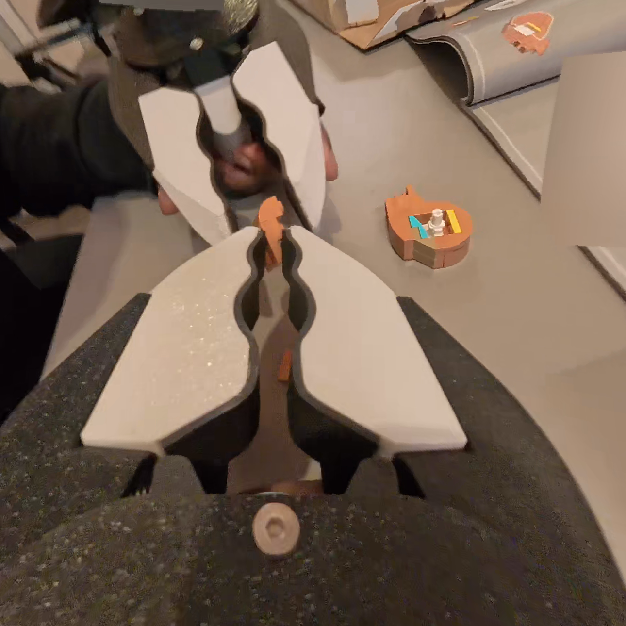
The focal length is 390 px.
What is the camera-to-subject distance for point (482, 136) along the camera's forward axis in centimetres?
24.7

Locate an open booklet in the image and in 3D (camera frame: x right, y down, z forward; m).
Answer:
[540,36], at (0.136, -0.168, 0.228)

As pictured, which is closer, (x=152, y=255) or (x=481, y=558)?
(x=481, y=558)

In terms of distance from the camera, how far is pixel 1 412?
0.703 ft

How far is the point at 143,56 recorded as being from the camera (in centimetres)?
16.2

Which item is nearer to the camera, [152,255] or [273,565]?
[273,565]

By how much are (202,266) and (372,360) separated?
1.99 inches

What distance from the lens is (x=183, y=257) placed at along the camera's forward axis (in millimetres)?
256

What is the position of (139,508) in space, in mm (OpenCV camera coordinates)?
(-23, 25, 53)

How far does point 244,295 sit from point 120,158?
26.4 centimetres

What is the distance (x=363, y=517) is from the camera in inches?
2.21

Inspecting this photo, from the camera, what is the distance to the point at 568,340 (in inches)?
6.88

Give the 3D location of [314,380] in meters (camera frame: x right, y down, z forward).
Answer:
(0.000, 0.012, 0.077)

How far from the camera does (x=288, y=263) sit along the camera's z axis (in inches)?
4.80

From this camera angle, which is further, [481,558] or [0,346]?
[0,346]

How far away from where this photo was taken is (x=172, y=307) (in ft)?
0.29

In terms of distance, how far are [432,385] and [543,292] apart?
13.7cm

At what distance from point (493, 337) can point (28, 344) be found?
0.28 metres
